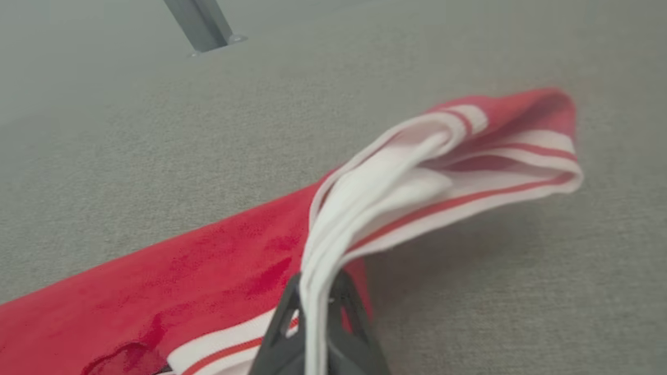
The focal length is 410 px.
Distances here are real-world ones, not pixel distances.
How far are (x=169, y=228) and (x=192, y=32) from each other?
21.66 inches

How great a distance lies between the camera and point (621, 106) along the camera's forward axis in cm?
18.6

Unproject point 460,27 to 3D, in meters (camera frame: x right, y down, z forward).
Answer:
(0.078, -0.098, 0.260)

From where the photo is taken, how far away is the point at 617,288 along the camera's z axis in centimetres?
14.0

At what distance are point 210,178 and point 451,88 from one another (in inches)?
5.54

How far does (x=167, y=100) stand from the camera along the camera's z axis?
31.5 cm

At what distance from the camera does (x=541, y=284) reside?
0.148m

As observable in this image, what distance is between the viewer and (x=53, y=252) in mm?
232

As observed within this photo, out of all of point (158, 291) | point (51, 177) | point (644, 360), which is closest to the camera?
point (644, 360)

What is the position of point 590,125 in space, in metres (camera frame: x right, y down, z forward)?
(0.112, -0.027, 0.184)

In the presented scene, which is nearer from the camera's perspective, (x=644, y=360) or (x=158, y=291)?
(x=644, y=360)

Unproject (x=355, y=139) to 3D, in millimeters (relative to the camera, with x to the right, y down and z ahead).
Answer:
(12, -25, 216)

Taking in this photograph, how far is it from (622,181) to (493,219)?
51mm

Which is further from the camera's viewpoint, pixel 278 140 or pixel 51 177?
pixel 51 177

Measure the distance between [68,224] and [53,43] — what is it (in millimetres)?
602

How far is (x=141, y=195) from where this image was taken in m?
0.239

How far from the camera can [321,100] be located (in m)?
0.250

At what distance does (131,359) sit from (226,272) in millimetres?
51

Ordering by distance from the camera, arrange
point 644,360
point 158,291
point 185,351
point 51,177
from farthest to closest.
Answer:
point 51,177 → point 158,291 → point 185,351 → point 644,360

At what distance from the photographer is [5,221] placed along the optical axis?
0.276m

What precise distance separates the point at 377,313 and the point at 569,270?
71 mm

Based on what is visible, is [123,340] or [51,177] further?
[51,177]

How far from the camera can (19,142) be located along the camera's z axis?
0.367 metres
